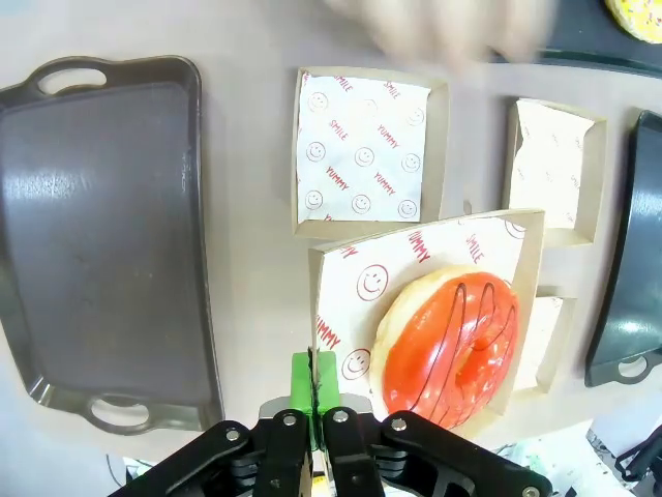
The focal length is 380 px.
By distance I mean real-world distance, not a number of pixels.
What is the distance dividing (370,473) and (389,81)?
1.051ft

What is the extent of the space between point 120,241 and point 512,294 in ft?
1.117

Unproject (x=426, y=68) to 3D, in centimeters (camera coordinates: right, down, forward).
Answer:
(9.7, -17.6, 31.6)

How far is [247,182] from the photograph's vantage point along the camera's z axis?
1.100 ft

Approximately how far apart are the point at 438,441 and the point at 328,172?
279 millimetres

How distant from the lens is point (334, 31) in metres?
0.299

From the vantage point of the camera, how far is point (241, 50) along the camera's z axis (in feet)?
0.977

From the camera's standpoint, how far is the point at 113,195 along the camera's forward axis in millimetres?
322

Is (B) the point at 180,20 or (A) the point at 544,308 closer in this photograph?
(B) the point at 180,20

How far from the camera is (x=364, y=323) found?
16.1cm

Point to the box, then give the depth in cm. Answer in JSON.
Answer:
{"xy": [347, 300], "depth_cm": 15.1}

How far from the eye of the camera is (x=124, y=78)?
0.285m

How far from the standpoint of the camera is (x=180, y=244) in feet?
1.120

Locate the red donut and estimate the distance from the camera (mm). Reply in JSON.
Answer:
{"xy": [450, 347], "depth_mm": 156}

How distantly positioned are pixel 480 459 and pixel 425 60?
1.100 feet

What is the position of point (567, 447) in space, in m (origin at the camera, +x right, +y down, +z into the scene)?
(0.524, 0.414, 0.614)

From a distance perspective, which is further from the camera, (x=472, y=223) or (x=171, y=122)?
(x=171, y=122)

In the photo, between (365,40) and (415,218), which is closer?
(365,40)

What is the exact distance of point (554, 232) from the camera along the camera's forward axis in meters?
0.368
